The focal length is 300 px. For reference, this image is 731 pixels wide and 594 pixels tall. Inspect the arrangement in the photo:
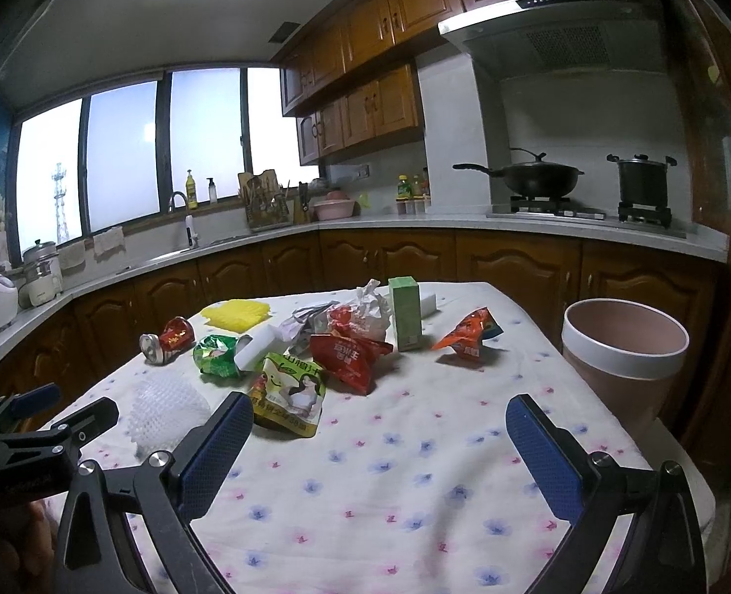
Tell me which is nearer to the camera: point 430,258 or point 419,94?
point 430,258

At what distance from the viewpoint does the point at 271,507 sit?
0.554ft

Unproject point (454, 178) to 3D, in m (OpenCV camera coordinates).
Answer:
(0.408, -0.557, 1.300)

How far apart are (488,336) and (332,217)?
1.944 m

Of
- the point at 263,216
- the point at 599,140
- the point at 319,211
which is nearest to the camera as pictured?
the point at 599,140

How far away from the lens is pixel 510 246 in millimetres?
881

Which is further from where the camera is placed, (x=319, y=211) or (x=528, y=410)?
(x=319, y=211)

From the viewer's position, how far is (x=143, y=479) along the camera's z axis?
0.169 ft

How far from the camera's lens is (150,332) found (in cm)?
117.8

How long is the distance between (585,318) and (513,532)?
1.269 ft

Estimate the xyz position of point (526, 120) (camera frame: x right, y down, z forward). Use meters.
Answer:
(0.767, -0.868, 1.136)

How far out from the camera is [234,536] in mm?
141

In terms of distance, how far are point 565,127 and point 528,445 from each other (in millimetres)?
1503

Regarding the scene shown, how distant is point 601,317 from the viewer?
0.387m

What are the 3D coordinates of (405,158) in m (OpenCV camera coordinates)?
(0.246, -0.885, 1.778)

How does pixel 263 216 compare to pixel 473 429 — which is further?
pixel 263 216

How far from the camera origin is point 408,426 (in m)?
0.245

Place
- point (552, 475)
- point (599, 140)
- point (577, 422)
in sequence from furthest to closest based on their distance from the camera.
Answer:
point (599, 140), point (577, 422), point (552, 475)

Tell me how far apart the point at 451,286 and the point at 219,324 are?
1.547 feet

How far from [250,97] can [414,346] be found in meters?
2.454

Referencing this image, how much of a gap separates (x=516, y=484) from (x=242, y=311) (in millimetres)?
540

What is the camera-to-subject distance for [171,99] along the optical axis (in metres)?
1.541

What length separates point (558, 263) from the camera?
0.763 metres
